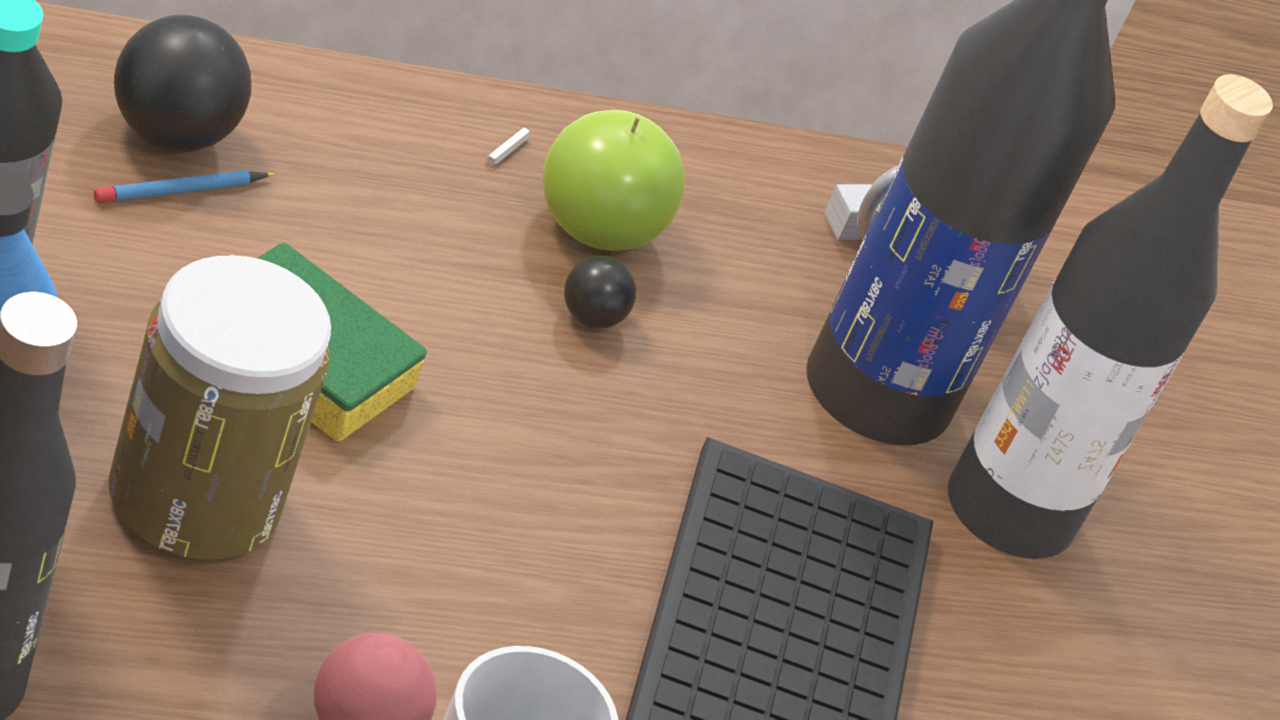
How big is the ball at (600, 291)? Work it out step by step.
True span: about 3.9 cm
Opposite edges: (600, 256), (600, 328)
Span in pixels = 328 - 256 = 72 px
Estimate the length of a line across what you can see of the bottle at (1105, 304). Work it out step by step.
True span: about 7.4 cm
Opposite edges: (1057, 276), (1184, 350)
Span in pixels = sqrt((1184 - 1057)^2 + (350 - 276)^2) = 147 px
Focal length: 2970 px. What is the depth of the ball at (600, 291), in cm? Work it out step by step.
Depth = focal length * true span / span in pixels = 2970 * 3.9 / 72 = 160.9 cm
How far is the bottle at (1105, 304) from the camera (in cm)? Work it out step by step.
Depth = focal length * true span / span in pixels = 2970 * 7.4 / 147 = 149.5 cm
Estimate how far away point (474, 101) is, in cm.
174.7
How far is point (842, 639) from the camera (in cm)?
150.0
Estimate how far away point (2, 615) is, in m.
1.27
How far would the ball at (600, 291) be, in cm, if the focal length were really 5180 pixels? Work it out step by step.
Depth = focal length * true span / span in pixels = 5180 * 3.9 / 72 = 280.6 cm
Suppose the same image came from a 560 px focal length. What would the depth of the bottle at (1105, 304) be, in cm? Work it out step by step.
Depth = focal length * true span / span in pixels = 560 * 7.4 / 147 = 28.2 cm
